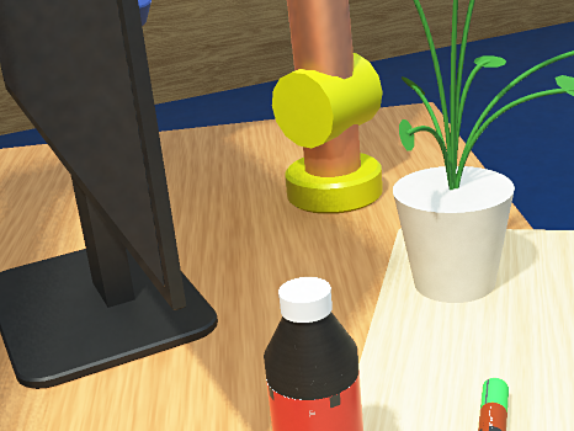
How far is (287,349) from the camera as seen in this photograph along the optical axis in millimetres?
506

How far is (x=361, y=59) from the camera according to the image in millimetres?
949

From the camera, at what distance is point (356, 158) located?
958 millimetres

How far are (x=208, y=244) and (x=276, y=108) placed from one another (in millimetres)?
162

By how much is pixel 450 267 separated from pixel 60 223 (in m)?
0.470

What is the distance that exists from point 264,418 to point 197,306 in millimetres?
165

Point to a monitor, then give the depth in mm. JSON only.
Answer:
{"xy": [99, 137], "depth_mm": 570}

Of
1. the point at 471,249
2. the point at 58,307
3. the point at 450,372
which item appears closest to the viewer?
the point at 450,372

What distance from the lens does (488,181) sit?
2.465 feet

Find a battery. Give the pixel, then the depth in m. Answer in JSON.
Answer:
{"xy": [493, 419], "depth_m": 0.576}

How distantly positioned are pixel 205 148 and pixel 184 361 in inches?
20.25

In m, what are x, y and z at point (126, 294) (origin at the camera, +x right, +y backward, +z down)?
(-0.143, -0.788, 0.071)

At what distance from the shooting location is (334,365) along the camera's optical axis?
50.4cm

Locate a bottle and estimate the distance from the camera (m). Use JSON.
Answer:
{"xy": [314, 398], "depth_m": 0.506}

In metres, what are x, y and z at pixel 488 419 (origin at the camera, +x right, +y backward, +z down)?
(0.132, -0.577, 0.134)

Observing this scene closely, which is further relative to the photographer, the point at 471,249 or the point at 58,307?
the point at 58,307

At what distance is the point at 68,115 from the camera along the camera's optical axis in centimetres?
65.6

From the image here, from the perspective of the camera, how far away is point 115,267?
775 millimetres

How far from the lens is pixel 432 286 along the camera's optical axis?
0.750m
